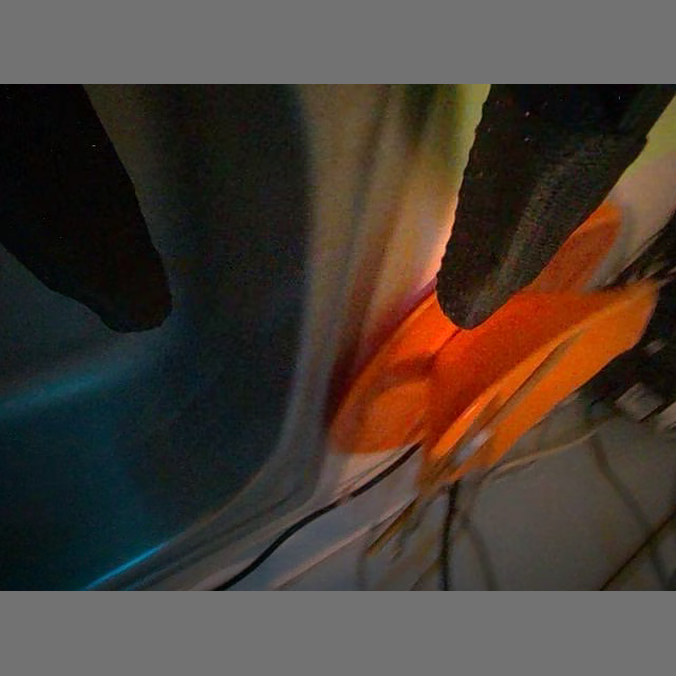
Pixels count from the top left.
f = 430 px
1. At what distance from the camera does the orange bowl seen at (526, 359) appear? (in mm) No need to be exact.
195
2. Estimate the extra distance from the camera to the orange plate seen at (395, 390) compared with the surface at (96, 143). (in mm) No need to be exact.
197
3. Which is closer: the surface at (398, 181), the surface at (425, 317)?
surface at (398, 181)
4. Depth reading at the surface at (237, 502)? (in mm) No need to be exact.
274
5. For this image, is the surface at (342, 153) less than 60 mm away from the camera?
no
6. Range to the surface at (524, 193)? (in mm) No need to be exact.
63
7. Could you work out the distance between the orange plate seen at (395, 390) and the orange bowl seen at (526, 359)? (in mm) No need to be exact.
95
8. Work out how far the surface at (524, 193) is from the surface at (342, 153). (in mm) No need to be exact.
85
